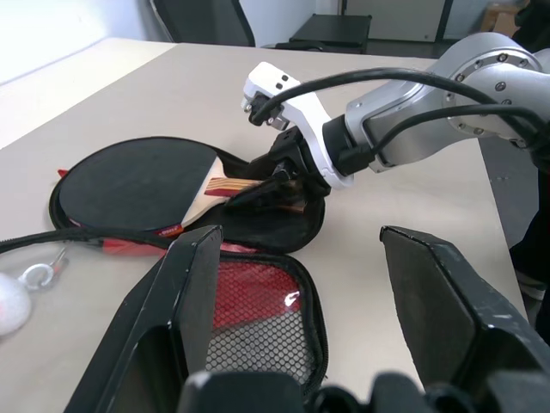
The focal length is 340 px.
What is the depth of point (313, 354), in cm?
21.7
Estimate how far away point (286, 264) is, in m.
0.268
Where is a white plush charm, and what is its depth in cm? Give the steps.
Position in the image: (14, 296)
Edge pixels: (15, 279), (15, 329)
Apparent size = 329 - 279 = 50 px
True size ~ 3.7 cm
Depth = focal length * true size / apparent size = 340 * 3.7 / 50 = 25.2 cm
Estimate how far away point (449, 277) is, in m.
0.068
